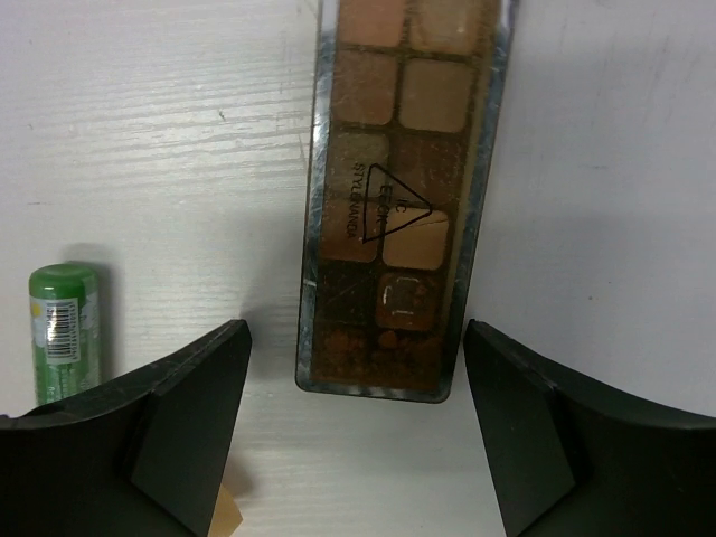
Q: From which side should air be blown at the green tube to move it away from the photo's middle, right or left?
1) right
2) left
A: 1
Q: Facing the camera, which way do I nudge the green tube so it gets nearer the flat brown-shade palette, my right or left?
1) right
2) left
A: 2
